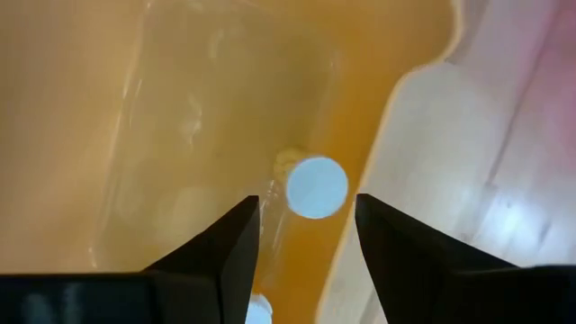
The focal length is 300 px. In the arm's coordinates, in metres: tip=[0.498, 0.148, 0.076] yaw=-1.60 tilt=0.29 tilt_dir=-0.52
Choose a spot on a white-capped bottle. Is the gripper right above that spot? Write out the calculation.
White-capped bottle: at (316, 187)
Where the gripper would land: (308, 201)
Error right in the image ≈ 0.003 m
Error up in the image ≈ 0.006 m
Image right, in the arm's axes = (cos(yaw), sin(yaw)) = (cos(-1.60), sin(-1.60)) = (-0.029, -1.000)
Image up, in the arm's axes = (-sin(yaw), cos(yaw)) = (1.000, -0.029)
Move = error right * image right + error up * image up = 0.003 * (-0.029, -1.000) + 0.006 * (1.000, -0.029) = (0.006, -0.003) m
Target = tip + move = (0.498, 0.148) + (0.006, -0.003) = (0.504, 0.145) m
Distance to move = sqrt(0.006^2 + (-0.003)^2) = 0.007 m
Lined up (within 0.02 m)? 0.007 < 0.02, so yes
